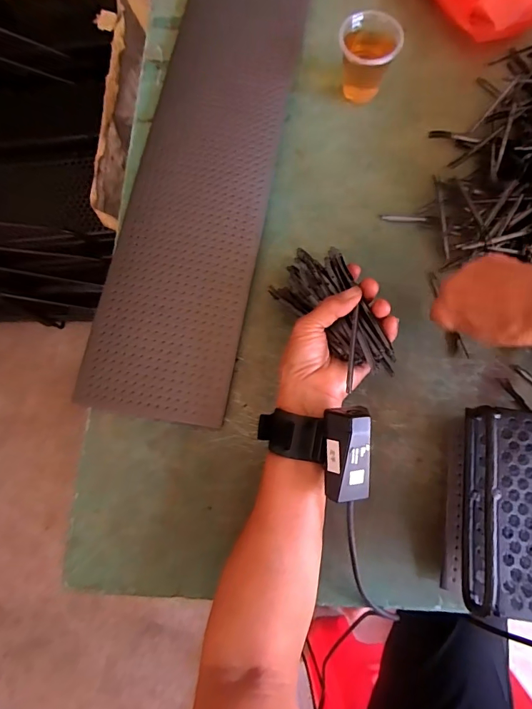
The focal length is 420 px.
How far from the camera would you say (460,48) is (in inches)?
19.13

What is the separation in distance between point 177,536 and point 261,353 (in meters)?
0.185

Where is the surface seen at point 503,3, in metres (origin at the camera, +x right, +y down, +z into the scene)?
(0.252, -0.372, 0.435)

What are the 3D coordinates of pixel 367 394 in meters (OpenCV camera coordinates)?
(0.097, 0.039, 0.393)

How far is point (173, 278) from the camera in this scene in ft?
1.370

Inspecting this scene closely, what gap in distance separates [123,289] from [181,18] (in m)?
0.364

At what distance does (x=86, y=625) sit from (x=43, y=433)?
418 mm

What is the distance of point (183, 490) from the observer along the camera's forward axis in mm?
386

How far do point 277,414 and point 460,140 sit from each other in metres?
0.366

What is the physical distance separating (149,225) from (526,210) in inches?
15.01

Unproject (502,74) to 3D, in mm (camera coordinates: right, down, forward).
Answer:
(271, -321, 469)

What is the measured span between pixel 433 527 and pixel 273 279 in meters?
0.278

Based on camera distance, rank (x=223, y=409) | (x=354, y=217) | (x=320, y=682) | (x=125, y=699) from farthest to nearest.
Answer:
(x=125, y=699), (x=320, y=682), (x=354, y=217), (x=223, y=409)

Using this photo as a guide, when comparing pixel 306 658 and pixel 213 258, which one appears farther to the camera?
pixel 306 658

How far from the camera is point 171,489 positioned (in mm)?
387

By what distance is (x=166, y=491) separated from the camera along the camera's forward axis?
1.269 ft

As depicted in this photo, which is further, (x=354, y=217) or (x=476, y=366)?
(x=354, y=217)

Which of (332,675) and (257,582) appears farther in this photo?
(332,675)

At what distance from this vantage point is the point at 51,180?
975 millimetres

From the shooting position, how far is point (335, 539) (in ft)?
1.191

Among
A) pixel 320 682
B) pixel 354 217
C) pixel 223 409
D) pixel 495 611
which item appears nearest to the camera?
pixel 495 611

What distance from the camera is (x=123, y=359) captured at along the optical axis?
401mm

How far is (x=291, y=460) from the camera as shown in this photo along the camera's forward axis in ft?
1.091
